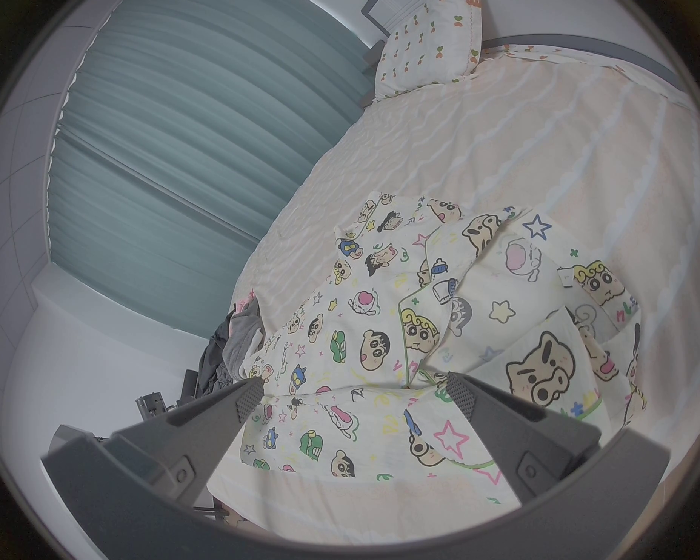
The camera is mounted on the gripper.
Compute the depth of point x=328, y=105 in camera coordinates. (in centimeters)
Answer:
108.5 centimeters
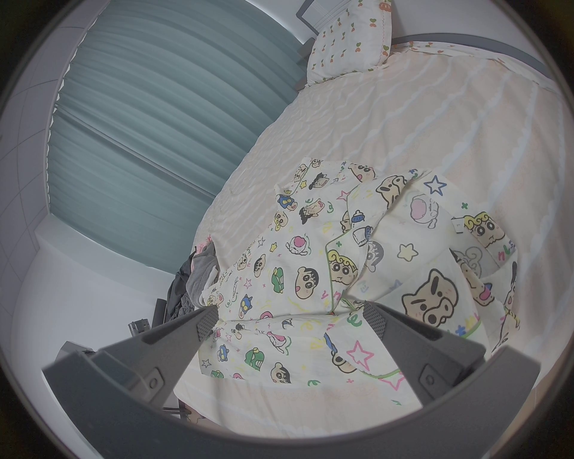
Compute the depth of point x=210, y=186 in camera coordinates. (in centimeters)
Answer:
150.4 centimeters
